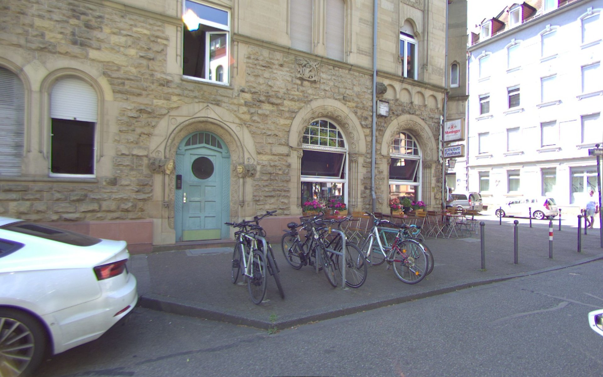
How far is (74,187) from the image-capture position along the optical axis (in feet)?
21.1

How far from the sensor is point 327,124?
9.54m

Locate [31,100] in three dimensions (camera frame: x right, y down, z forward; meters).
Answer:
(-5.38, -1.71, 6.12)

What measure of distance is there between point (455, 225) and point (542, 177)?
18.4 m

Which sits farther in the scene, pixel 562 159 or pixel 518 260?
pixel 562 159

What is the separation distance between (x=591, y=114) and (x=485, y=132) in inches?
307

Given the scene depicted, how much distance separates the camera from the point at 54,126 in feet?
34.3

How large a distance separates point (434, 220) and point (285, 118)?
19.3 ft

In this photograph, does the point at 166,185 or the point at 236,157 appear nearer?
the point at 166,185

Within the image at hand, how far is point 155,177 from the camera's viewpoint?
716 cm

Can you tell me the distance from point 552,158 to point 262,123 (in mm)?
26510

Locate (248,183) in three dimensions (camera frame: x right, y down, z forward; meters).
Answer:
(-1.48, -0.18, 8.24)

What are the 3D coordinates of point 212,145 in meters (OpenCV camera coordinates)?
(-2.41, -1.13, 8.16)

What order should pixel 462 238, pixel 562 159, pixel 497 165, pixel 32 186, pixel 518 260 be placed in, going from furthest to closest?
pixel 497 165, pixel 562 159, pixel 462 238, pixel 518 260, pixel 32 186

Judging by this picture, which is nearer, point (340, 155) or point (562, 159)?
point (340, 155)

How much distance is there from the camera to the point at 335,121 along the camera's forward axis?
9877mm

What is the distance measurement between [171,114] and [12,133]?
2.97 m

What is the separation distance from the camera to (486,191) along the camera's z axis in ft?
95.7

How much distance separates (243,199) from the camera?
8.17 metres

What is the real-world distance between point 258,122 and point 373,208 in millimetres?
4706

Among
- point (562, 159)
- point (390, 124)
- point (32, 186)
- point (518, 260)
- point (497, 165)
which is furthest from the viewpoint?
point (497, 165)

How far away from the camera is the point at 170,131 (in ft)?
24.1

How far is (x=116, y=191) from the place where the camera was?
681cm
